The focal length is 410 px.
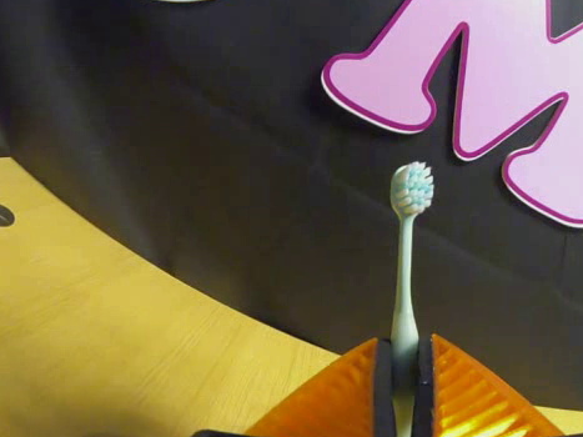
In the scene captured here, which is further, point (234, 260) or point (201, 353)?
point (234, 260)

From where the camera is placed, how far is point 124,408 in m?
0.305

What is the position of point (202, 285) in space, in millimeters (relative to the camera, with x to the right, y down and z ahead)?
(-125, 105, 539)

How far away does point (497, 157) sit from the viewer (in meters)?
0.353

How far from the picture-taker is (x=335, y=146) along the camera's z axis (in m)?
0.389

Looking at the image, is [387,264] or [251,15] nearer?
[251,15]

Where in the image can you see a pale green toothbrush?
(406,255)

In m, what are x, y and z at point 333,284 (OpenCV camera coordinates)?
(0.047, 0.087, 0.463)

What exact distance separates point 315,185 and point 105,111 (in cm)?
28.3

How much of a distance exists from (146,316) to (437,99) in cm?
42.4

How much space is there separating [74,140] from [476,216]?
20.35 inches

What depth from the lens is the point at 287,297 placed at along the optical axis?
497 mm

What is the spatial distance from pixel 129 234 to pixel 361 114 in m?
0.374

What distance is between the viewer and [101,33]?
394 millimetres

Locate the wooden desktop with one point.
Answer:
(21,320)

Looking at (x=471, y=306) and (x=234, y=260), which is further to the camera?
(x=234, y=260)

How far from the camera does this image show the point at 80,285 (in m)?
0.426

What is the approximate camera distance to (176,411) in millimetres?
335

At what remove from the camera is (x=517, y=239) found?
0.384 metres
